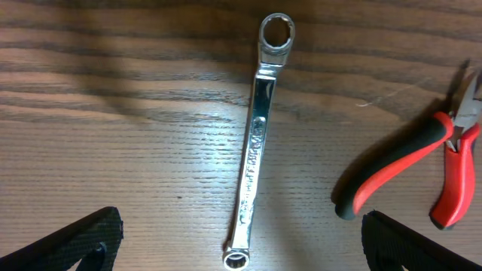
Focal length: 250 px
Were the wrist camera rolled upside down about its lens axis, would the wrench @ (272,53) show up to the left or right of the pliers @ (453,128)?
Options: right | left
right

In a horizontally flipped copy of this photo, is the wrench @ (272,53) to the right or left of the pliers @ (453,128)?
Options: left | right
right

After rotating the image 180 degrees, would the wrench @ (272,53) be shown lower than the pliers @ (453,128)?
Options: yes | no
yes

